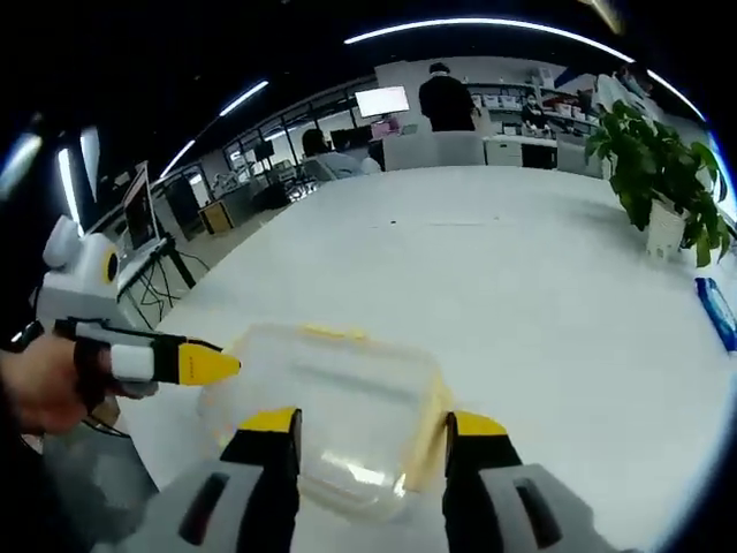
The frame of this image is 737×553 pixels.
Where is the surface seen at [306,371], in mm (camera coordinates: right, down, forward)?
(-66, 78, 240)

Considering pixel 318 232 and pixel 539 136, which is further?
pixel 539 136

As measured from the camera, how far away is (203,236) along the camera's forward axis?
473.2cm

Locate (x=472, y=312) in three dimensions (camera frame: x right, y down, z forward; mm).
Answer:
(114, 17, 253)

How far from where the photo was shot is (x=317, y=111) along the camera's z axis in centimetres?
394.8

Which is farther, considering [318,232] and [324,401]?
[318,232]

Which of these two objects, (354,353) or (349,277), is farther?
(349,277)

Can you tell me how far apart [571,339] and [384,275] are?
0.856 ft

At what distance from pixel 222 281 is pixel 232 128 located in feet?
19.37

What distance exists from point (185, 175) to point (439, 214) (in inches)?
247.82

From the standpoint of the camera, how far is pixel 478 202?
0.50 meters

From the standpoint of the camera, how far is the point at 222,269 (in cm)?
56.7

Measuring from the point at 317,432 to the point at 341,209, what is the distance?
61.1 centimetres

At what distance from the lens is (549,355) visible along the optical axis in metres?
0.18

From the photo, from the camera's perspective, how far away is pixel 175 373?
0.352 ft

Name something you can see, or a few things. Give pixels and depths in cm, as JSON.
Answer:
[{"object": "screen", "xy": [381, 100], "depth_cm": 211.1}, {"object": "container", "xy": [351, 411], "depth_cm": 19.2}]

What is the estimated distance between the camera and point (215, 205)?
3930mm

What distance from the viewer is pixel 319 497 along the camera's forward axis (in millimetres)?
139
